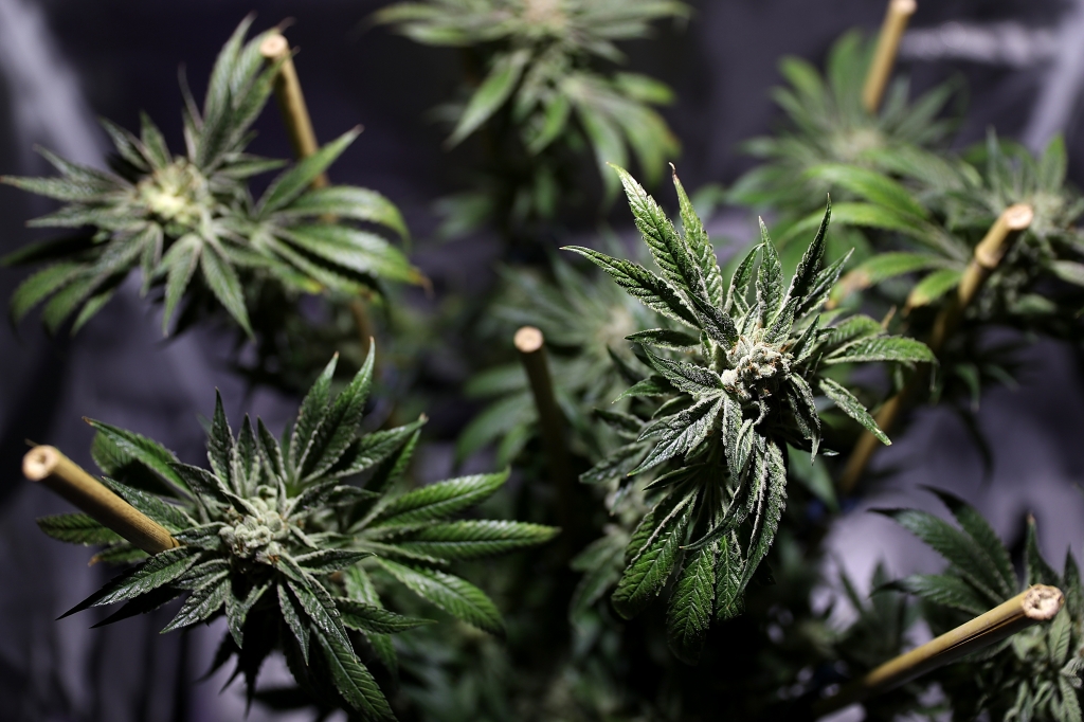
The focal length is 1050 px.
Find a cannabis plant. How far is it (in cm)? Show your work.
Pixel: (300, 541)
Endpoints: (43, 520), (550, 537)
Apparent size = sqrt((550 - 43)^2 + (537 - 520)^2) = 507 px
Real size: about 21.6 cm
Depth = focal length * real size / apparent size = 1050 * 21.6 / 507 = 44.7 cm
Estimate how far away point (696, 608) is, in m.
0.411
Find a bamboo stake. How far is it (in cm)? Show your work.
Pixel: (304, 141)
Endpoints: (271, 35), (366, 352)
Apparent size = sqrt((366 - 271)^2 + (352 - 35)^2) = 331 px
Real size: about 17.1 cm
Depth = focal length * real size / apparent size = 1050 * 17.1 / 331 = 54.2 cm
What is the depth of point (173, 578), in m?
0.412
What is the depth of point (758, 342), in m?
0.414
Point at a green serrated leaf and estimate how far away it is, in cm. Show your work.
Pixel: (441, 499)
Endpoints: (377, 518), (507, 477)
Apparent size = sqrt((507 - 377)^2 + (518 - 477)^2) = 136 px
Real size: about 6.1 cm
Depth = focal length * real size / apparent size = 1050 * 6.1 / 136 = 47.1 cm
